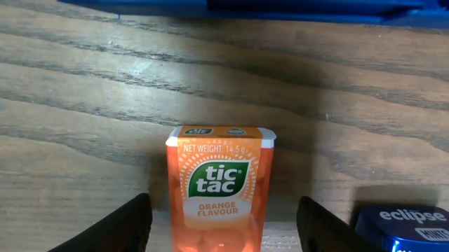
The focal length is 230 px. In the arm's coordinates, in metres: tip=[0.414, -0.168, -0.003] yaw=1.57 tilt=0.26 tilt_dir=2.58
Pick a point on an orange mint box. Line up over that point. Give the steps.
Orange mint box: pixel (219, 189)
Where the gripper would land: (219, 210)
Gap right in the picture ~ -0.002 m
Gap up in the picture ~ 0.017 m
Picture right, in the arm's axes = (cos(yaw), sin(yaw)) = (cos(1.57), sin(1.57)) = (0.001, 1.000)
Picture up, in the arm's axes = (-sin(yaw), cos(yaw)) = (-1.000, 0.001)
Move = gap right * picture right + gap up * picture up = -0.002 * (0.001, 1.000) + 0.017 * (-1.000, 0.001) = (-0.017, -0.002) m
New position = tip + move = (0.414, -0.168) + (-0.017, -0.002) = (0.397, -0.170) m
Length of the move = sqrt((-0.017)**2 + (-0.002)**2) = 0.017 m
Lined up already (within 0.02 m)? 0.017 < 0.02, so yes
